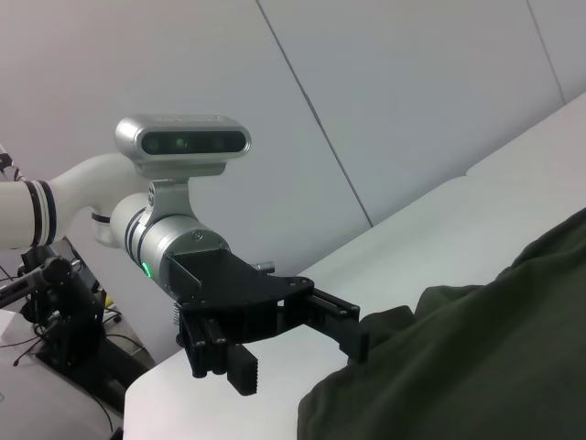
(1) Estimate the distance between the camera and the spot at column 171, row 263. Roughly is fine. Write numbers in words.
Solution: Three hundred forty-five millimetres
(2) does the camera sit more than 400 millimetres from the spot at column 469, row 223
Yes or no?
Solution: Yes
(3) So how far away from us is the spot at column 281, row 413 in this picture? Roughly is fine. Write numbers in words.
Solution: Five hundred thirty-eight millimetres
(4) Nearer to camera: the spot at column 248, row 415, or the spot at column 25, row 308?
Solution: The spot at column 248, row 415
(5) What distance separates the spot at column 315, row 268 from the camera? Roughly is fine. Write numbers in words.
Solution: Eight hundred twenty-two millimetres
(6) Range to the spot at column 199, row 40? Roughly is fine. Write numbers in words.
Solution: Seven hundred fifty-two millimetres
